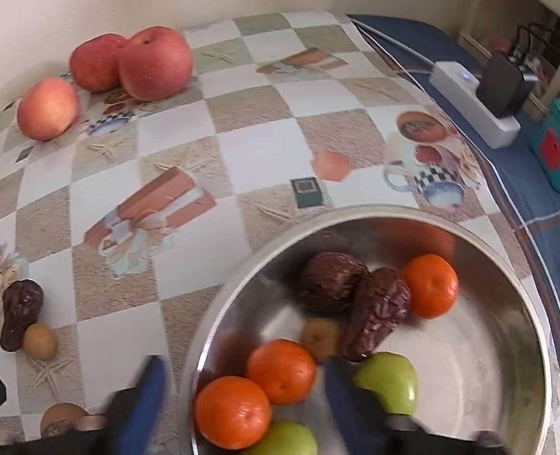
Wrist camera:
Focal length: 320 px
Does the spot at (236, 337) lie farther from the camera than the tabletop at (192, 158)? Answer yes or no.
no
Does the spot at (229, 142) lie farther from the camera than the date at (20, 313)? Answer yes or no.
yes
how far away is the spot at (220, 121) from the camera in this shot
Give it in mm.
258 mm
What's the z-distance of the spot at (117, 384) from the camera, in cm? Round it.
16 cm
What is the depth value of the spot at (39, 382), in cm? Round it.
15 cm
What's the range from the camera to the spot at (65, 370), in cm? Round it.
16 cm
